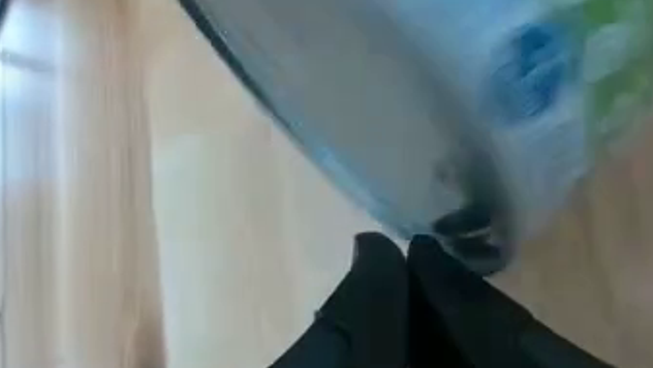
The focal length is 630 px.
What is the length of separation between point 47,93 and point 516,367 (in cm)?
20.0

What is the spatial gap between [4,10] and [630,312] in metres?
0.241

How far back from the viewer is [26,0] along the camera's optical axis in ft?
0.773

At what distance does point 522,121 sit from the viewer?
0.090m

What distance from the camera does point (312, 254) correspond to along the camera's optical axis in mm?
149

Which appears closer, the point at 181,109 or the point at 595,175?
the point at 595,175

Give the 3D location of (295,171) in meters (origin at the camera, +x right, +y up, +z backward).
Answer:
(-0.007, 0.003, -0.155)

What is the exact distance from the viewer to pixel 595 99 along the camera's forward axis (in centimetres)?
9.4

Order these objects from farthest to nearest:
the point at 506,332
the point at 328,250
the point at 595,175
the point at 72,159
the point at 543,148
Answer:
1. the point at 72,159
2. the point at 328,250
3. the point at 595,175
4. the point at 543,148
5. the point at 506,332

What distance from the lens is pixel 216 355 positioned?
0.160 m

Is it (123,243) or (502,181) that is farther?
(123,243)

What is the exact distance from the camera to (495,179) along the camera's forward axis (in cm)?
9.8

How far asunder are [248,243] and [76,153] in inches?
3.13

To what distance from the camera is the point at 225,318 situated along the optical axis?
6.32 inches

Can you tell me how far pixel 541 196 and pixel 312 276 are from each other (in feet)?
0.210

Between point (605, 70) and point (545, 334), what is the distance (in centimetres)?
4.4

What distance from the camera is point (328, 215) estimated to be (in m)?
0.148

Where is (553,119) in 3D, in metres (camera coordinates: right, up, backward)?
(0.034, 0.010, -0.092)

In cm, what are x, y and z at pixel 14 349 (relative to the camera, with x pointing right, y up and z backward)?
(-10.1, -5.4, -20.7)

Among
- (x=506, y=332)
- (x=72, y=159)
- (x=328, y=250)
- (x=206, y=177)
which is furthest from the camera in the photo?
(x=72, y=159)

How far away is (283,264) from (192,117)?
53 millimetres

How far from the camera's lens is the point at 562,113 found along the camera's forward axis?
0.301ft

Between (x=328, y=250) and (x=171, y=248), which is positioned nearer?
(x=328, y=250)
